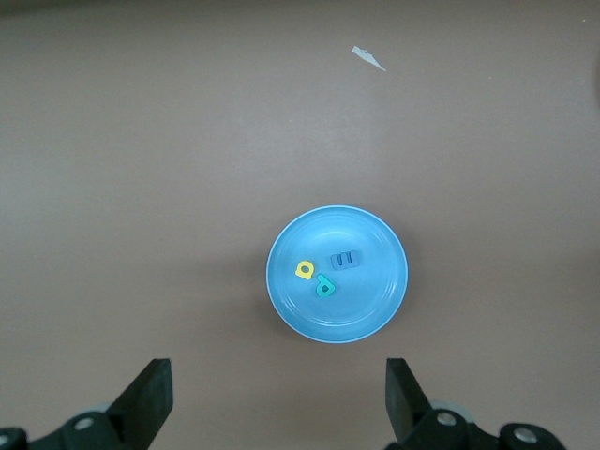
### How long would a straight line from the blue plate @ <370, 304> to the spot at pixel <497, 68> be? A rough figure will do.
Best guess: 37 cm.

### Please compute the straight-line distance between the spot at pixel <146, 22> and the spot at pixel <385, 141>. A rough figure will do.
That's roughly 37 cm.

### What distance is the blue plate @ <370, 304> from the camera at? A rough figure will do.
The blue plate @ <370, 304> sits about 53 cm away.

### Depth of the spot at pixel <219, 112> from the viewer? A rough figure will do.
Approximately 51 cm.

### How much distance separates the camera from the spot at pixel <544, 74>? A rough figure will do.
Looks like 50 cm.

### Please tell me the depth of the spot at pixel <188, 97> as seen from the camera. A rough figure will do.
The depth is 51 cm.

